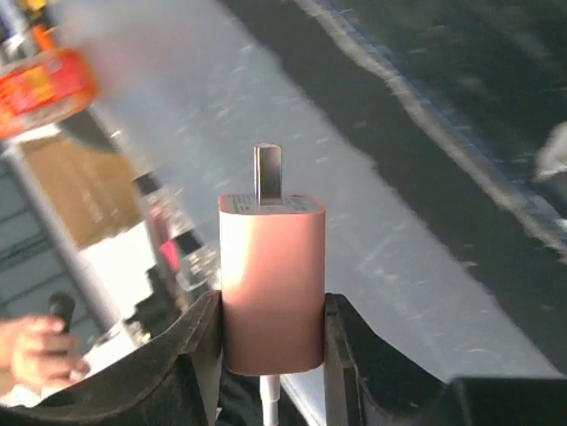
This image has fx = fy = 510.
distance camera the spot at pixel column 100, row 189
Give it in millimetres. Roughly 1251 mm.
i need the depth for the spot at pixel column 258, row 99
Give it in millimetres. The spot at pixel column 258, row 99 sits about 326 mm away.
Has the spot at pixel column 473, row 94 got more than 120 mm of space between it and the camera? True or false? True.
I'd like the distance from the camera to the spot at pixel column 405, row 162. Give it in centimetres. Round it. Close to 23 cm.
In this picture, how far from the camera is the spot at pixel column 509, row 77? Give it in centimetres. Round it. The depth is 17 cm.
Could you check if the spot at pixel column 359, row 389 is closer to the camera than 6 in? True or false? True.
